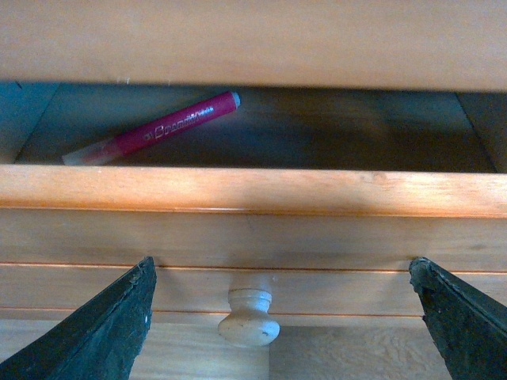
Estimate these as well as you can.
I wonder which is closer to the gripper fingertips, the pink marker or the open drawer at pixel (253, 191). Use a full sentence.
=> Comparing the pink marker with the open drawer, the fingertips are nearer to the open drawer.
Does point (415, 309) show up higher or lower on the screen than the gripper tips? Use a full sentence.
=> Point (415, 309) is lower in the picture.
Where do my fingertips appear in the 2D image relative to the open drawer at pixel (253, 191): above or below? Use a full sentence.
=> The fingertips appear below the open drawer at pixel (253, 191) in the 2D image.
